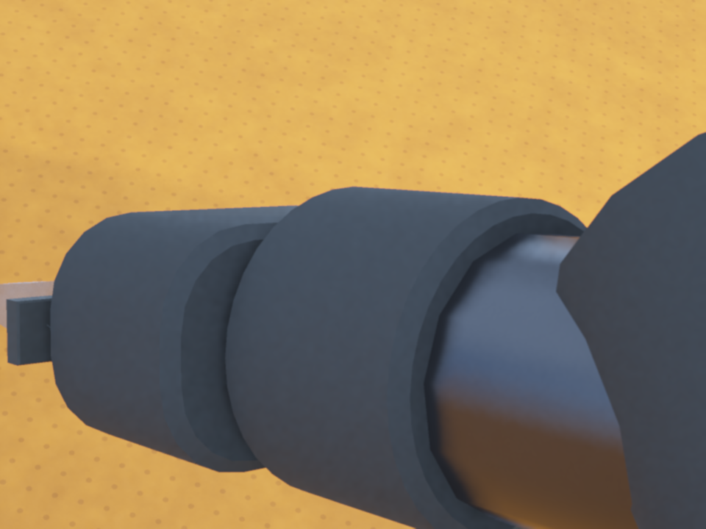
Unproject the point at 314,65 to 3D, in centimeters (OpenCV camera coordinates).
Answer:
(-5.6, -28.8, 195.3)

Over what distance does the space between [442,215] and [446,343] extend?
28 millimetres

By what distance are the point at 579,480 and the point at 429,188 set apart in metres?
1.60

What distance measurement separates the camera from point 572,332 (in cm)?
22.8

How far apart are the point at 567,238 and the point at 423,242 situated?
27mm

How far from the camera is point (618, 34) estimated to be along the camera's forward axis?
214.6 centimetres

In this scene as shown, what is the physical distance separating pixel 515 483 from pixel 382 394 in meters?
0.03

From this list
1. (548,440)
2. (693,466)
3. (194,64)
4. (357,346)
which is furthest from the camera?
(194,64)

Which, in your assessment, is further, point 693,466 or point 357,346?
point 357,346

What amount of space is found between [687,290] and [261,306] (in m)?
0.10

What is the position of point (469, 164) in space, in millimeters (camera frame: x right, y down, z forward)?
(161, -138, 1868)

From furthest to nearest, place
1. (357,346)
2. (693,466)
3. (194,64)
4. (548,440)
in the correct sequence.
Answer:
1. (194,64)
2. (357,346)
3. (548,440)
4. (693,466)

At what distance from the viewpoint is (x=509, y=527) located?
27.0cm

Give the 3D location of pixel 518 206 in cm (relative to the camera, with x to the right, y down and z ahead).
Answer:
(3.3, -1.1, 26.6)

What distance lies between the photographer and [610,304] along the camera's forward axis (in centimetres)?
21.8

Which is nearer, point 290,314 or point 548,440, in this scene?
point 548,440

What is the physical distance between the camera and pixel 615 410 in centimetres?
21.7

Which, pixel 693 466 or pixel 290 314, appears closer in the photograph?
pixel 693 466

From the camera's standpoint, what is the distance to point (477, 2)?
213.3 cm

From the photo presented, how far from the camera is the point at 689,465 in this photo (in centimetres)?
19.8

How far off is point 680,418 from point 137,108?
5.486ft

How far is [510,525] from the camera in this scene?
270 mm

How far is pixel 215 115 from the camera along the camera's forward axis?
184.0 cm
